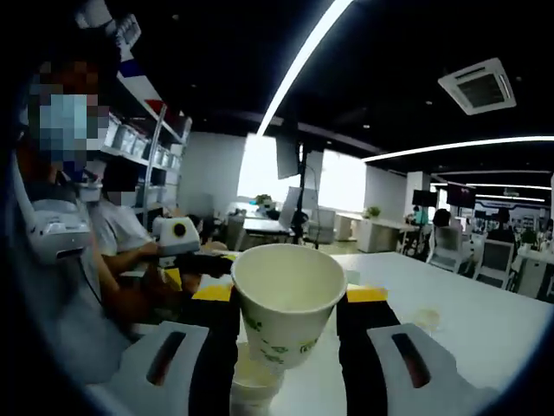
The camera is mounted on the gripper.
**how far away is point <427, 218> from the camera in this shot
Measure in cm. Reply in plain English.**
The distance from the camera to point <427, 218> is 303.0 cm.

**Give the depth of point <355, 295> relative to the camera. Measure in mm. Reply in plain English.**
In camera coordinates, point <355, 295> has a depth of 90 mm.

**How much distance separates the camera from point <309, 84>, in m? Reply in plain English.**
Point <309, 84> lies at roughly 2.512 m from the camera.

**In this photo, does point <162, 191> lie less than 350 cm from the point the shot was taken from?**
yes

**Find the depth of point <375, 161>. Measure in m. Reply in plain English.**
The camera is separated from point <375, 161> by 5.639 m.

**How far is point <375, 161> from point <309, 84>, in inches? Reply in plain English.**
Between point <375, 161> and point <309, 84>, the distance is 163.4 in.

